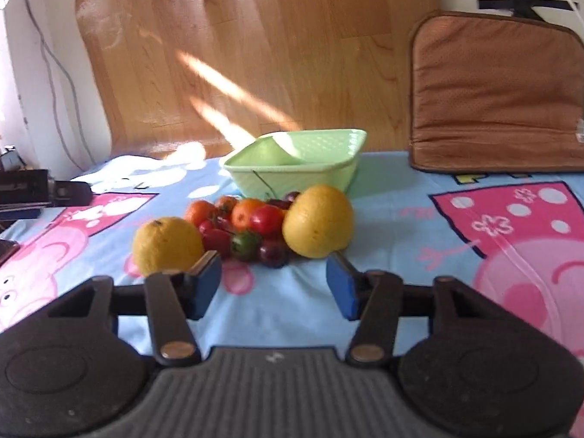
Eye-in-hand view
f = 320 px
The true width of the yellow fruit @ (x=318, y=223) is 2.4 inches.
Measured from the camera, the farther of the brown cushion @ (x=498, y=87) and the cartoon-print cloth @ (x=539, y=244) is the brown cushion.
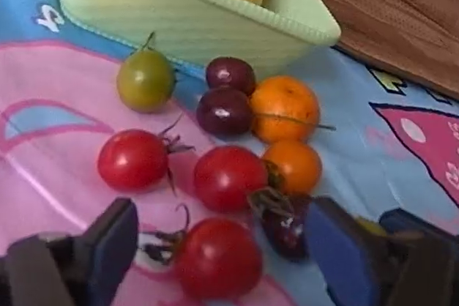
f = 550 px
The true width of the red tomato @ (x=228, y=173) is 1.0 inches.
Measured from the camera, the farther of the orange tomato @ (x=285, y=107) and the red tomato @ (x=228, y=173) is the orange tomato.
